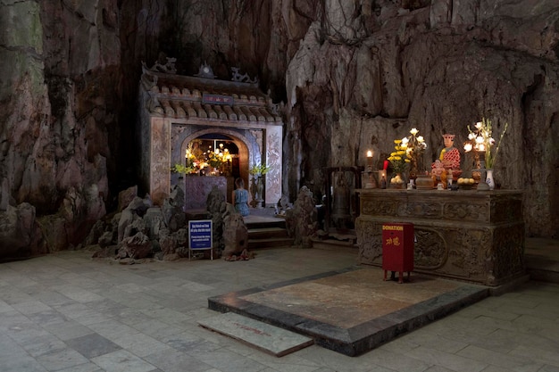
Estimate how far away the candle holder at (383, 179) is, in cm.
885.9
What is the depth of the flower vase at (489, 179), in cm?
719.5
